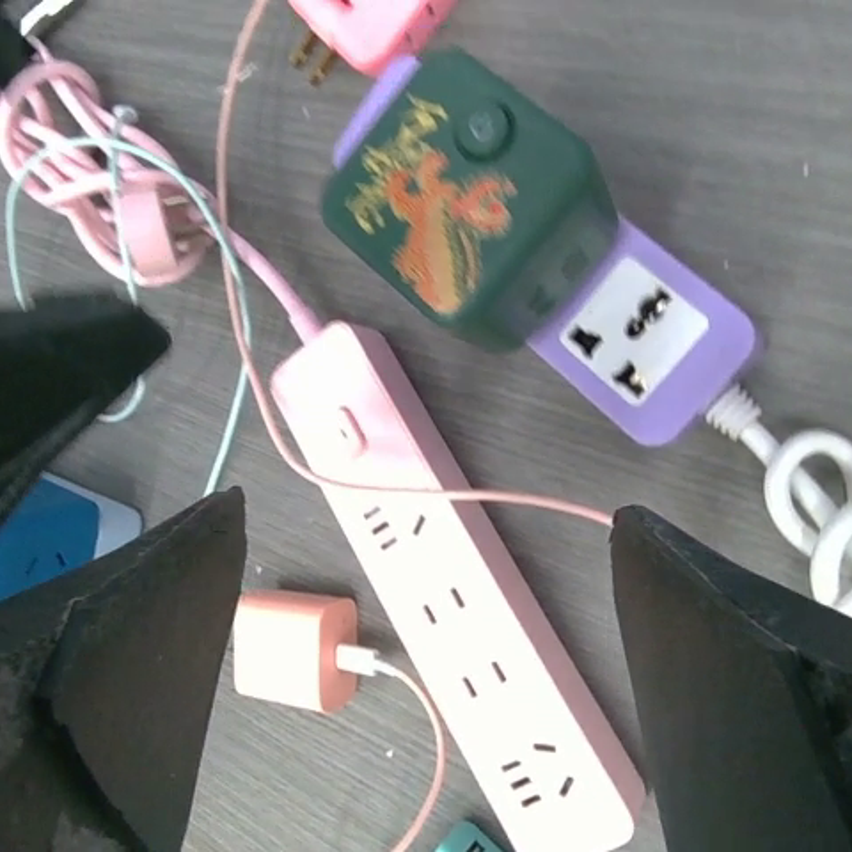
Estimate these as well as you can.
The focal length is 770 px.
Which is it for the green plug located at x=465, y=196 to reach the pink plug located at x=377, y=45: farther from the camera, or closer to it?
Farther.
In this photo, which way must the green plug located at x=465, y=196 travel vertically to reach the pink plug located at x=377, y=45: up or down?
Up.
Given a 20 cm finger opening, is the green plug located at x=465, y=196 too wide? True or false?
False.
